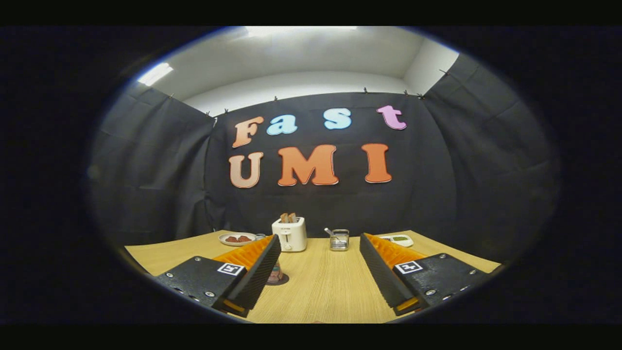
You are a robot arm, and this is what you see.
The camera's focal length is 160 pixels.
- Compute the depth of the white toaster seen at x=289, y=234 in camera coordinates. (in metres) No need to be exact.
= 0.60
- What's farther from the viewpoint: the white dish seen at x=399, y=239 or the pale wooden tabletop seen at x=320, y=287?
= white dish
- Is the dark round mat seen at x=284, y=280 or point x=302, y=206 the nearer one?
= dark round mat seen at x=284, y=280
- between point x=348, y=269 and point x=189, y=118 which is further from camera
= point x=189, y=118
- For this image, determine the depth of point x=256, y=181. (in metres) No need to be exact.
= 1.03
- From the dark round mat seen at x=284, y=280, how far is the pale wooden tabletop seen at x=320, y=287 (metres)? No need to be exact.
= 0.11
